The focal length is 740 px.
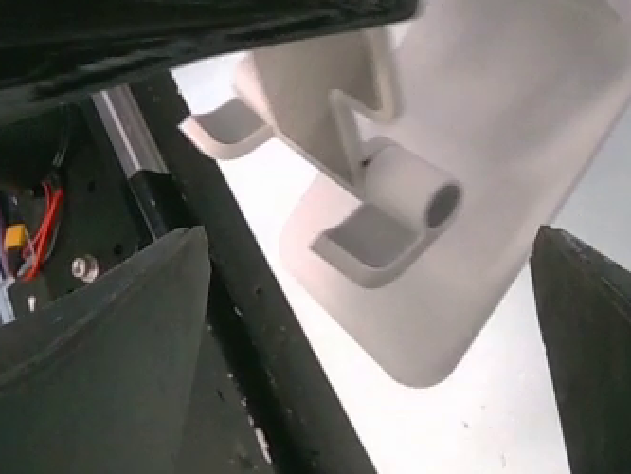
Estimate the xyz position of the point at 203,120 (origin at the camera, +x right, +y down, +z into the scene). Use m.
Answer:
(-0.025, -0.027, 0.170)

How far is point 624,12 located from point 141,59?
4.42 inches

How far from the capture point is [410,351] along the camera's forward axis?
20.8 cm

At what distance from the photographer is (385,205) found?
0.137 meters

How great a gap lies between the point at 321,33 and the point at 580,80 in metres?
0.089

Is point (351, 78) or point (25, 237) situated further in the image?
point (25, 237)

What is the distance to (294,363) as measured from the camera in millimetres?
332

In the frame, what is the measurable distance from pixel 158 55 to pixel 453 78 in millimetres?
113

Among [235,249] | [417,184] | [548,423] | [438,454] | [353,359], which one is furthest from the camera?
[235,249]

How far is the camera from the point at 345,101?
12.5 centimetres

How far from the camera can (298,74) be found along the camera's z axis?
13.6cm

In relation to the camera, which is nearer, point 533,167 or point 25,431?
point 25,431

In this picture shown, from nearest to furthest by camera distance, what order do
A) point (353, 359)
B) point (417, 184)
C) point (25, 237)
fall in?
point (417, 184), point (353, 359), point (25, 237)

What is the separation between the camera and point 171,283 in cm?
12.9

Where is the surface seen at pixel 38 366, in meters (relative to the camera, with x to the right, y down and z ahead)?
(-0.030, 0.014, 0.085)

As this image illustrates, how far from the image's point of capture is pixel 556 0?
16.2cm

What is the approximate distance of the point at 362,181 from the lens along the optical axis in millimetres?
139

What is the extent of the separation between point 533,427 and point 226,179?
0.179 meters

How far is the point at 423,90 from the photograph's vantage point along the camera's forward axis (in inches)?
7.56

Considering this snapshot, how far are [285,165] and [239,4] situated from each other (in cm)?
24.9

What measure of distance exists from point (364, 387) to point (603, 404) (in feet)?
0.668

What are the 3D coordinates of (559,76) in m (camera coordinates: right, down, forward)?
(0.056, -0.036, 0.163)

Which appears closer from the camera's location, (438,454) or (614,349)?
(614,349)
